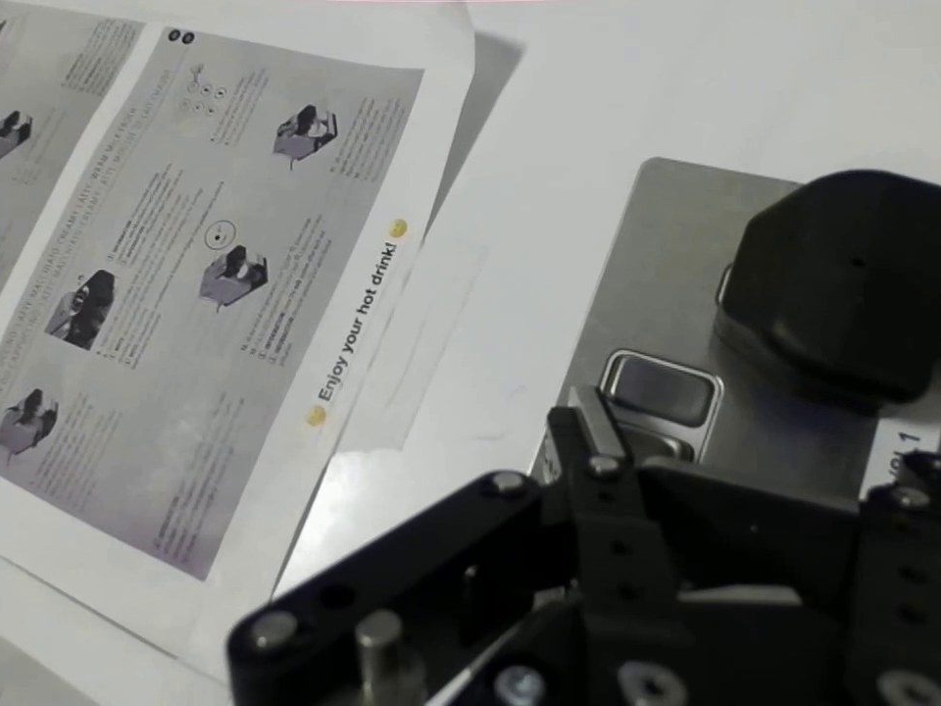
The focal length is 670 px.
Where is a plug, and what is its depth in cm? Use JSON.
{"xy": [854, 277], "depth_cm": 14.3}
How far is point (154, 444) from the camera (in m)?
0.21
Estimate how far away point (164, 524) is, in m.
0.20
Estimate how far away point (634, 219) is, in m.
0.19
